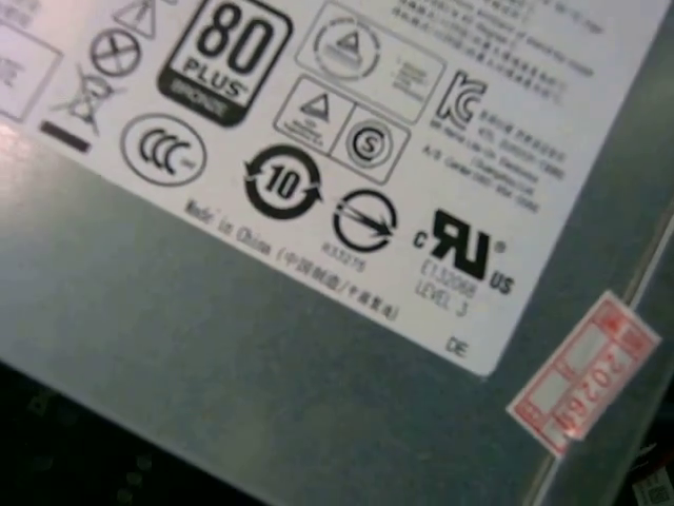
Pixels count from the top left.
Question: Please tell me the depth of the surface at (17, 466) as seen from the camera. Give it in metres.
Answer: 0.168 m

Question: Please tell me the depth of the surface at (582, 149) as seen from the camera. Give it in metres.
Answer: 0.040 m

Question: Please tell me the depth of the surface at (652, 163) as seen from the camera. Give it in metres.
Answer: 0.041 m

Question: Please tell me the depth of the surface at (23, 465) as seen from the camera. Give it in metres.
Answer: 0.168 m

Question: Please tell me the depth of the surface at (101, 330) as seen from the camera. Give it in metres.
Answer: 0.037 m

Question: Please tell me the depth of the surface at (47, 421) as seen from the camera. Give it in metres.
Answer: 0.170 m

